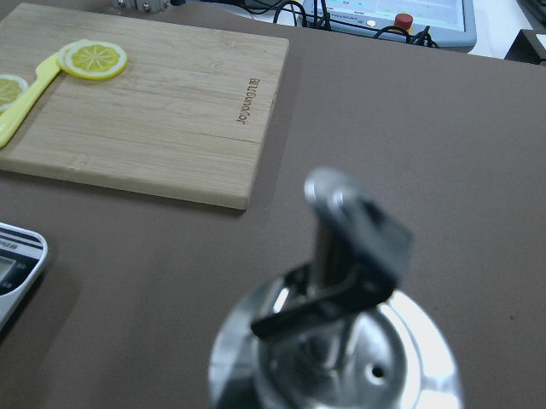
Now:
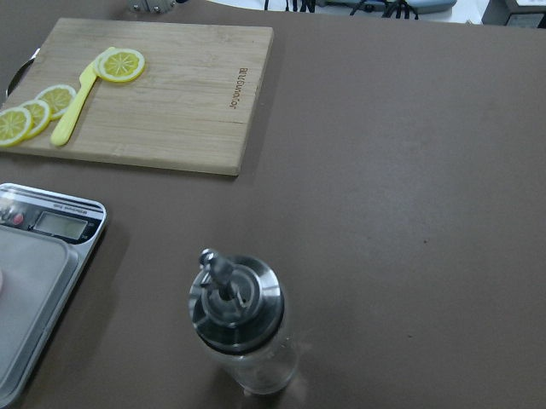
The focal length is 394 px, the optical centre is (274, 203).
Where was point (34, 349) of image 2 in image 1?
out of view
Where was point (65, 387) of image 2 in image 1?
out of view
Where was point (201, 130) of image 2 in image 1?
[198, 146]
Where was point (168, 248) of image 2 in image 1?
[139, 309]
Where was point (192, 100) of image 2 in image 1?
[186, 109]
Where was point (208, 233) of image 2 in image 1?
[200, 290]
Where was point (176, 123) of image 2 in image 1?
[163, 135]
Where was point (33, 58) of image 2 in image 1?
out of view
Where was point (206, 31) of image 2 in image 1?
[207, 34]
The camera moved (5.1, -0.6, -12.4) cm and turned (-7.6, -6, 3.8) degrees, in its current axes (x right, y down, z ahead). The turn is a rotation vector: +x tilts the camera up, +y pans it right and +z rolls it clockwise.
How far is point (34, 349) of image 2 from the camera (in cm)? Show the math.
In image 1: out of view, so can't triangulate
Depth by eye ≈ 34.7 cm
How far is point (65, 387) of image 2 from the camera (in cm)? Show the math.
In image 1: out of view, so can't triangulate
Depth by eye ≈ 35.1 cm
